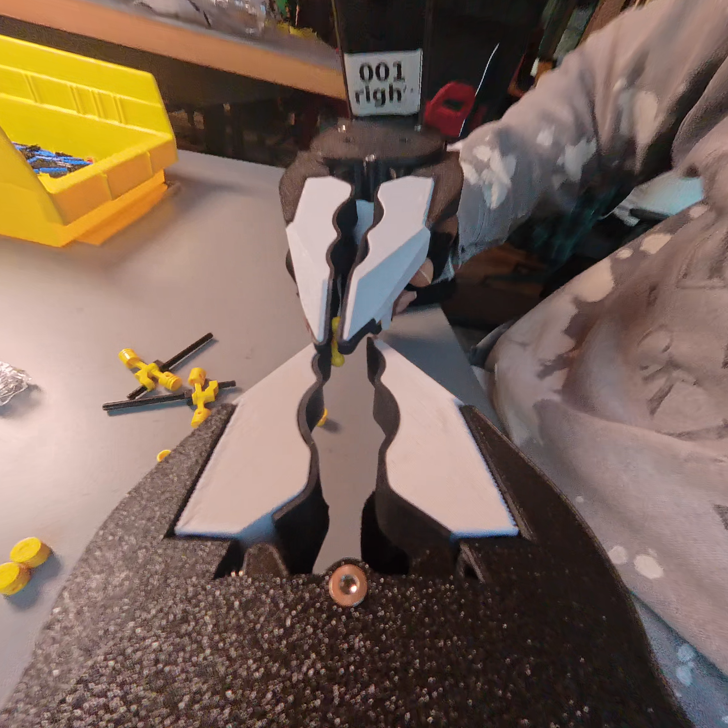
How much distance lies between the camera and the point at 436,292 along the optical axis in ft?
1.179

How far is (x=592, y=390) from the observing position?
0.197m

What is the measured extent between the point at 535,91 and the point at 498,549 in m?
0.393

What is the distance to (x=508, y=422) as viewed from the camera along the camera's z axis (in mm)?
246

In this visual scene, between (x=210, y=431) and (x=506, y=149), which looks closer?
(x=210, y=431)

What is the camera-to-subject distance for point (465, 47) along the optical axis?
1.048 metres

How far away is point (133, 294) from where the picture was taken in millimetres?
269

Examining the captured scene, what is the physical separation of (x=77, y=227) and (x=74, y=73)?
20.2cm

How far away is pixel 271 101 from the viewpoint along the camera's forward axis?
21.56 inches

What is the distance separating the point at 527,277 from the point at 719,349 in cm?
193.2

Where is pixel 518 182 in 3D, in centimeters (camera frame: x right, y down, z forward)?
(13.3, -15.7, 29.8)

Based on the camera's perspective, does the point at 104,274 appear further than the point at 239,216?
No

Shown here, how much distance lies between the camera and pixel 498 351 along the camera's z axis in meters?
0.298

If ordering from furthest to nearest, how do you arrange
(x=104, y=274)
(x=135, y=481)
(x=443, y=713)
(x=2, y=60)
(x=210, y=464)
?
(x=2, y=60) → (x=104, y=274) → (x=135, y=481) → (x=210, y=464) → (x=443, y=713)

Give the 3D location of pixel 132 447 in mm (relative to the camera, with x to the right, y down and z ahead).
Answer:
(-131, 48, 182)

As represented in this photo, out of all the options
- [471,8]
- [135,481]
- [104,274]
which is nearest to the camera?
[135,481]

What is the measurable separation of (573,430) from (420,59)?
207 millimetres

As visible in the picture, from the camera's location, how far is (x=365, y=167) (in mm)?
174

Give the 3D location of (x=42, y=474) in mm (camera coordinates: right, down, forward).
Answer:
(-163, 57, 161)

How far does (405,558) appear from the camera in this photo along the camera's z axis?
17.1 cm

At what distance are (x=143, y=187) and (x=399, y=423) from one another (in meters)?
0.439

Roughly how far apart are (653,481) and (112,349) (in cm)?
32.0
